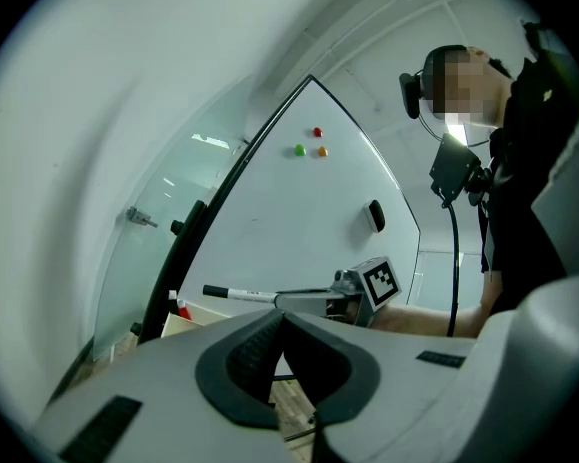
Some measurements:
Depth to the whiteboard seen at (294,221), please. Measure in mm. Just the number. 329
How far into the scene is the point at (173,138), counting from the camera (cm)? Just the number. 65.8
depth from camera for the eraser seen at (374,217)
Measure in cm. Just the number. 46.4
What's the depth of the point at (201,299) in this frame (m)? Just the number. 0.224
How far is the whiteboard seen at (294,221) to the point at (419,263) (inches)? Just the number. 127.4
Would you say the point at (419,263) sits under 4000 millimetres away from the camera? Yes
